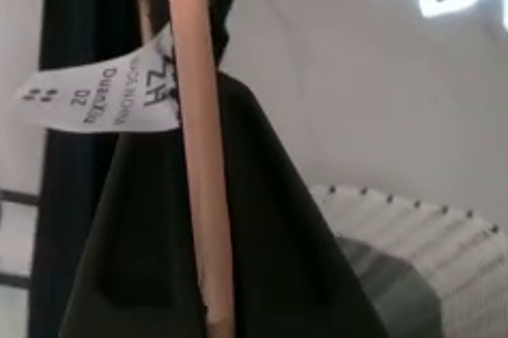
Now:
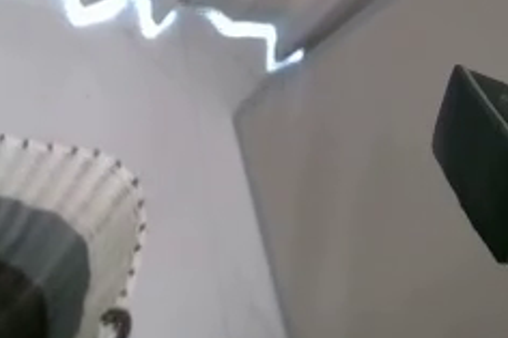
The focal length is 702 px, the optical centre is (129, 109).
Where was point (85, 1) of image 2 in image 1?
out of view
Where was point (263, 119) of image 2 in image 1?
out of view
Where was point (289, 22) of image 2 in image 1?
out of view
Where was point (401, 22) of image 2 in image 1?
out of view
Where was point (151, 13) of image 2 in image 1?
out of view
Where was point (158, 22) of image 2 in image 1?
out of view
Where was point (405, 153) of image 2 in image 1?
out of view
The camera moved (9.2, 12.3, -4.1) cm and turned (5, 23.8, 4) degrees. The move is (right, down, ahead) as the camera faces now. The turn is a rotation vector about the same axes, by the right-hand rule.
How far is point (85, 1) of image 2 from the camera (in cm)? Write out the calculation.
Same point in image 1: out of view, so can't triangulate
Estimated depth ≈ 165.7 cm
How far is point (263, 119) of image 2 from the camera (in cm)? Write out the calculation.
Same point in image 1: out of view, so can't triangulate
Estimated depth ≈ 157.9 cm
